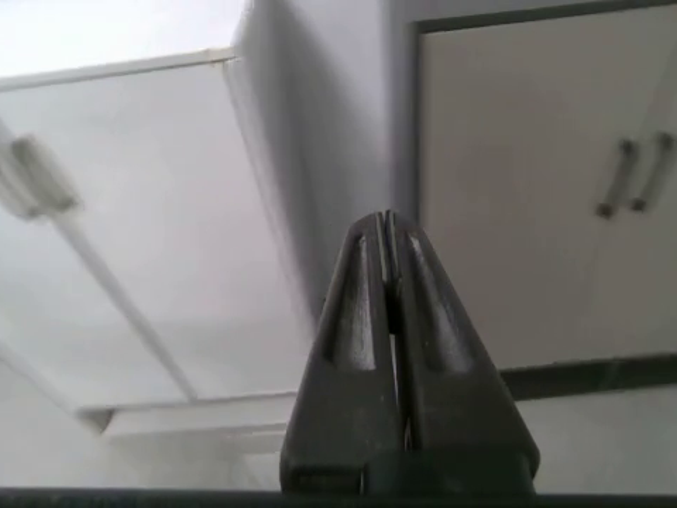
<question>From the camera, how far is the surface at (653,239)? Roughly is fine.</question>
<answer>77 cm.</answer>
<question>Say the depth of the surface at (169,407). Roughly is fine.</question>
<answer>105 cm.</answer>
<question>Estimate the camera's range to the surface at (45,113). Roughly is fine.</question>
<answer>49 cm.</answer>
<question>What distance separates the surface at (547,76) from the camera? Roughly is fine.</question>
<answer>52 cm.</answer>
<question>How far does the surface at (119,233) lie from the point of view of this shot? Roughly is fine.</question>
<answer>61 cm.</answer>
